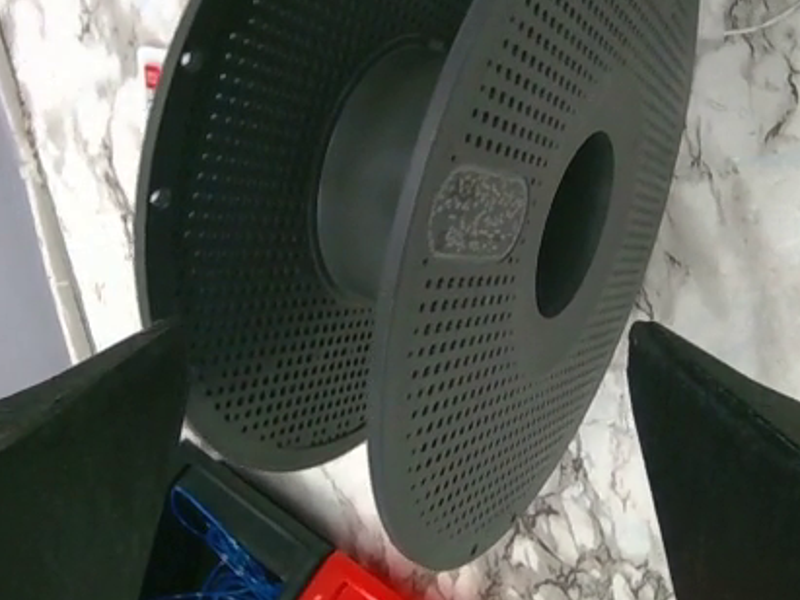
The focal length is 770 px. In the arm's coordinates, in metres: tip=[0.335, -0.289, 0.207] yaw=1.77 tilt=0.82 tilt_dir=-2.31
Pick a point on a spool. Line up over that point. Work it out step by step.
Spool: at (364, 88)
Spot straight below the gripper: (419, 333)
Error right in the picture ≈ -0.051 m
Error up in the picture ≈ 0.045 m
Picture right, in the arm's axes = (cos(yaw), sin(yaw)) = (cos(1.77), sin(1.77)) = (-0.198, 0.980)
Picture up, in the arm's axes = (-sin(yaw), cos(yaw)) = (-0.980, -0.198)
Move = error right * picture right + error up * picture up = -0.051 * (-0.198, 0.980) + 0.045 * (-0.980, -0.198) = (-0.034, -0.059) m
Target = tip + move = (0.335, -0.289) + (-0.034, -0.059) = (0.301, -0.348) m
Length of the move = sqrt((-0.034)^2 + (-0.059)^2) = 0.068 m
Already lined up (within 0.02 m)? 0.068 >= 0.02, so no
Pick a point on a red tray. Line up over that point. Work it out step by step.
Red tray: at (343, 599)
Spot straight below the gripper: (419, 333)
Error right in the picture ≈ -0.155 m
Error up in the picture ≈ -0.230 m
Picture right, in the arm's axes = (cos(yaw), sin(yaw)) = (cos(1.77), sin(1.77)) = (-0.198, 0.980)
Picture up, in the arm's axes = (-sin(yaw), cos(yaw)) = (-0.980, -0.198)
Move = error right * picture right + error up * picture up = -0.155 * (-0.198, 0.980) + (-0.230) * (-0.980, -0.198) = (0.256, -0.106) m
Target = tip + move = (0.335, -0.289) + (0.256, -0.106) = (0.591, -0.395) m
Length of the move = sqrt(0.256^2 + (-0.106)^2) = 0.277 m
Already lined up (within 0.02 m)? 0.277 >= 0.02, so no
